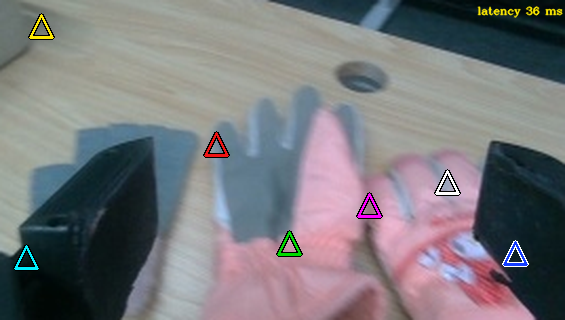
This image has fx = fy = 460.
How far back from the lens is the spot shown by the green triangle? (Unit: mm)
256 millimeters
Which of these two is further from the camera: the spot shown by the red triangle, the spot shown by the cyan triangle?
The spot shown by the red triangle
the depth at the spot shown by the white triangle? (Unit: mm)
294 millimeters
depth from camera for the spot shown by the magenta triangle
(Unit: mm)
298 millimeters
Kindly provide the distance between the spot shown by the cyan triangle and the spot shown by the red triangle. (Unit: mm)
268 millimeters
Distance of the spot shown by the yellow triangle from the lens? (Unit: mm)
458 millimeters
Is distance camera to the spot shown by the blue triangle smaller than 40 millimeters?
Nope
